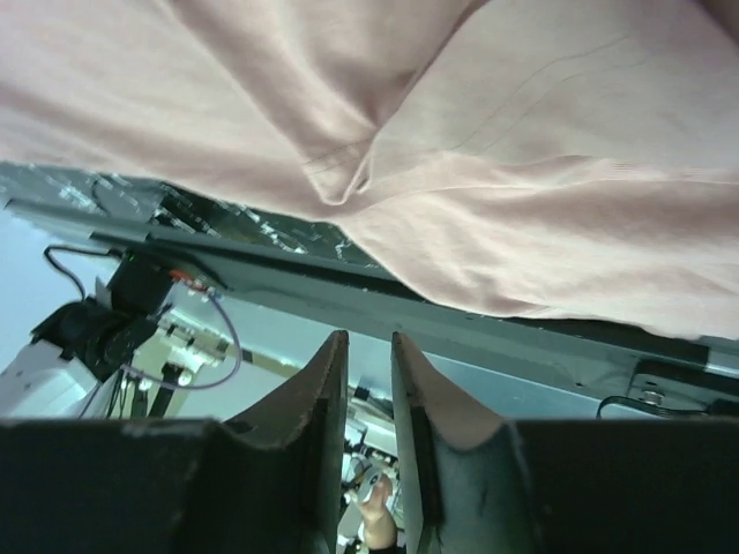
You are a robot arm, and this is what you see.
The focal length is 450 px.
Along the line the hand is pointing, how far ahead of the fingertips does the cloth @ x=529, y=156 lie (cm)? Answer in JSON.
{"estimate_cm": 3}

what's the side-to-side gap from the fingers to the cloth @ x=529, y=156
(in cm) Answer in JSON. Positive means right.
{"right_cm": 5}

